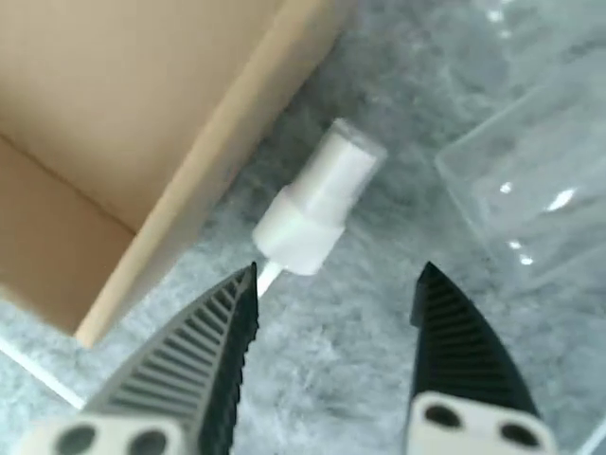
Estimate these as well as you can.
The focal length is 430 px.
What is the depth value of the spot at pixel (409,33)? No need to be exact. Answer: Around 0.12 meters.
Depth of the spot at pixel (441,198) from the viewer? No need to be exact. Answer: Around 0.13 meters.
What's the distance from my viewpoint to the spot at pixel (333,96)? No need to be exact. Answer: Around 0.12 meters.
